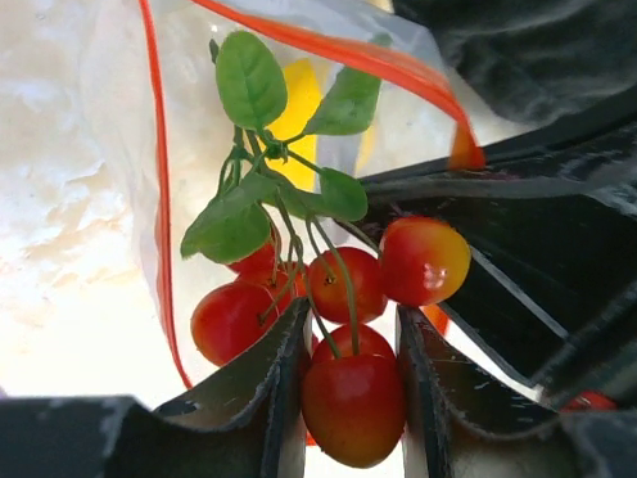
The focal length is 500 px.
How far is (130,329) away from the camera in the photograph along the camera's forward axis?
1.061ft

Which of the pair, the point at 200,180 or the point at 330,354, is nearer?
the point at 330,354

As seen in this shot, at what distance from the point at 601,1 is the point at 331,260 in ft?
0.93

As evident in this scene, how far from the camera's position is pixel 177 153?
31.8 centimetres

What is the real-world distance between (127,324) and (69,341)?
1.30 inches

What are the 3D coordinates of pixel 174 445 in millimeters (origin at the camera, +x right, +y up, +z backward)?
(-12, -18, -44)

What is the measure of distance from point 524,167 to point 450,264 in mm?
29

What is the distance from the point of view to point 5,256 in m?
0.29

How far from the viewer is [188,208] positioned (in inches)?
12.61

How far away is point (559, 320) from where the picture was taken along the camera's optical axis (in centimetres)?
12.3

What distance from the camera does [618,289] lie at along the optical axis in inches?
4.21

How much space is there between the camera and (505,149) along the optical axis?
12.8cm

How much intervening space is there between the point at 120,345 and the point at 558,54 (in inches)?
13.87

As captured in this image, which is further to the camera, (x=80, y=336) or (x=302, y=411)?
(x=80, y=336)

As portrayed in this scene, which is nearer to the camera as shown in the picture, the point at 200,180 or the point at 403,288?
the point at 403,288

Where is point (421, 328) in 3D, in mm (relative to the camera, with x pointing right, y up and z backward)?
(25, -21, -118)

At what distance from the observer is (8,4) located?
287 millimetres
